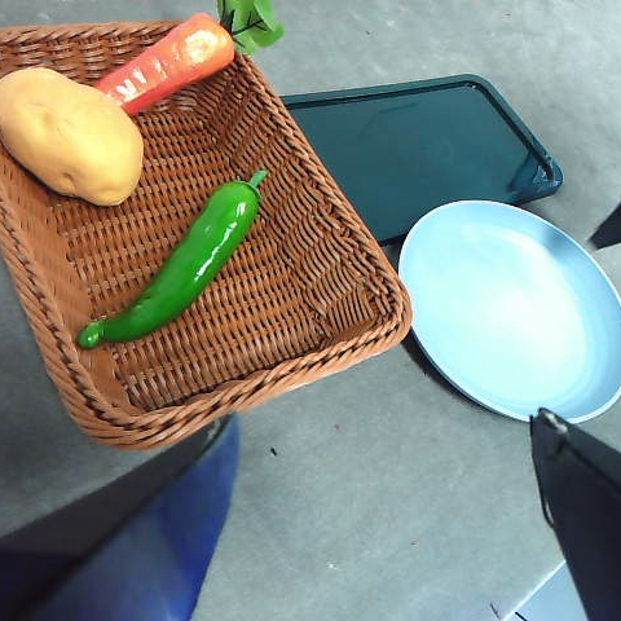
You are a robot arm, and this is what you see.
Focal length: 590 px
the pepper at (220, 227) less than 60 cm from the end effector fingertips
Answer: Yep.
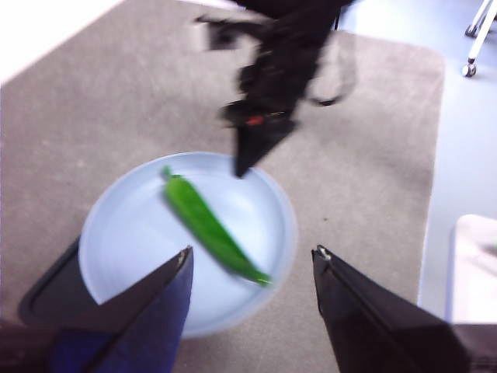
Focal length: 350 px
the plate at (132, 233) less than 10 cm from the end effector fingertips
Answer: Nope.
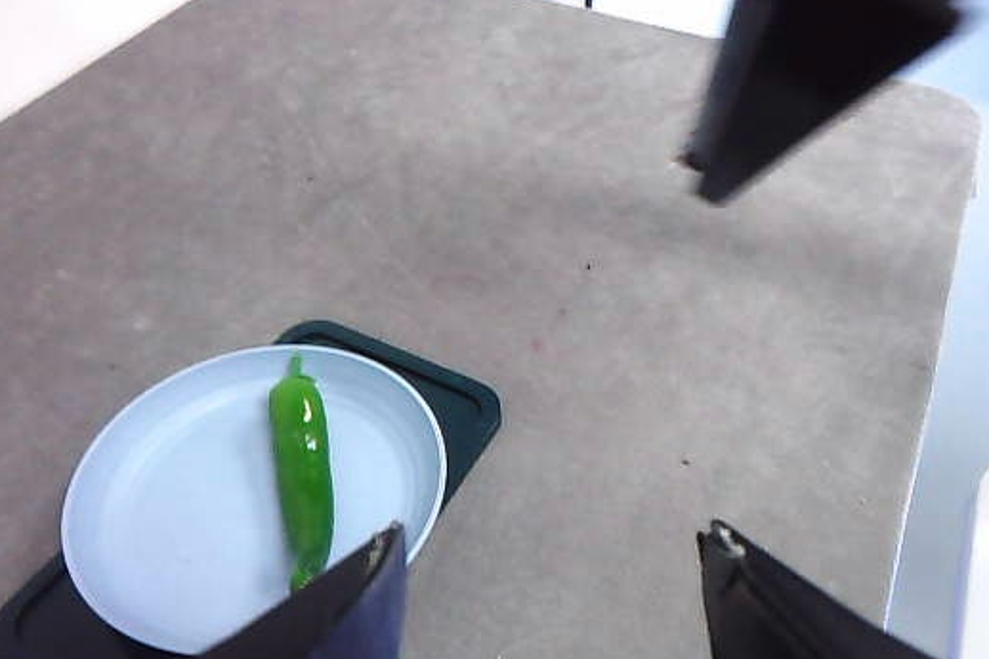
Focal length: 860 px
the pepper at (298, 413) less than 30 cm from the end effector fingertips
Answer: Nope.
